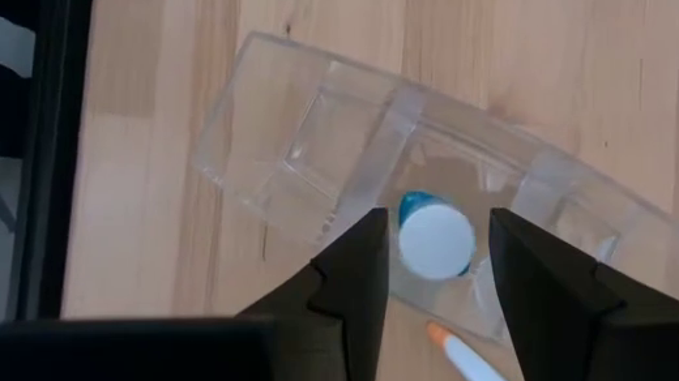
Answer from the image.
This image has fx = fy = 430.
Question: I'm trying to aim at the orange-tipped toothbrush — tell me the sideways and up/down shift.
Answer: right 1.8 cm, down 11.6 cm

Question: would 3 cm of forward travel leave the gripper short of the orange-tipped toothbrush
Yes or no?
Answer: yes

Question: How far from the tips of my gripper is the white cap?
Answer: 1.0 cm

